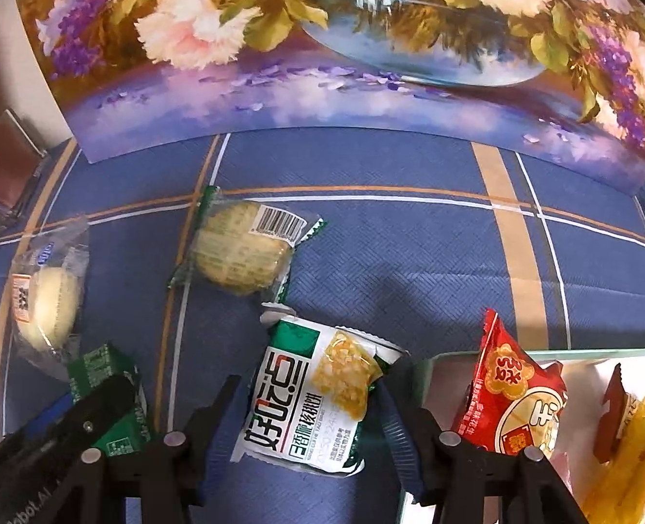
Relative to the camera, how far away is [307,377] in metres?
0.11

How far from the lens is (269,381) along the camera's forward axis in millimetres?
110

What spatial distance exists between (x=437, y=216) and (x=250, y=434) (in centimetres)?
15.7

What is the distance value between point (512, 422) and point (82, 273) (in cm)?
24.1

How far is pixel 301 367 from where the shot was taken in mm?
111

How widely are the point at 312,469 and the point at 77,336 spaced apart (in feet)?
0.57

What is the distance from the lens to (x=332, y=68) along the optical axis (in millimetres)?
172

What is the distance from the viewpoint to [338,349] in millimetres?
115

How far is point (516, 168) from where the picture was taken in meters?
0.19

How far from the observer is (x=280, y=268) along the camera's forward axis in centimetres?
14.3

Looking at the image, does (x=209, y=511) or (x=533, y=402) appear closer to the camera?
(x=533, y=402)

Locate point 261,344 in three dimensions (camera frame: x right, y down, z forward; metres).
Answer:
(-0.031, 0.042, 0.145)

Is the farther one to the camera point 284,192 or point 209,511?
point 284,192

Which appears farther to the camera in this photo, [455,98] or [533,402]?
[455,98]

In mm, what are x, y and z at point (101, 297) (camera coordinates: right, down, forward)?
(-150, 19, 161)

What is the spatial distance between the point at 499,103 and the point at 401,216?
128mm

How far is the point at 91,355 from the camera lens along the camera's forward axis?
11.8cm

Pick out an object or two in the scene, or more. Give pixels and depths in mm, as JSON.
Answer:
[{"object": "blue cloth", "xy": [401, 262], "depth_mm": 161}]
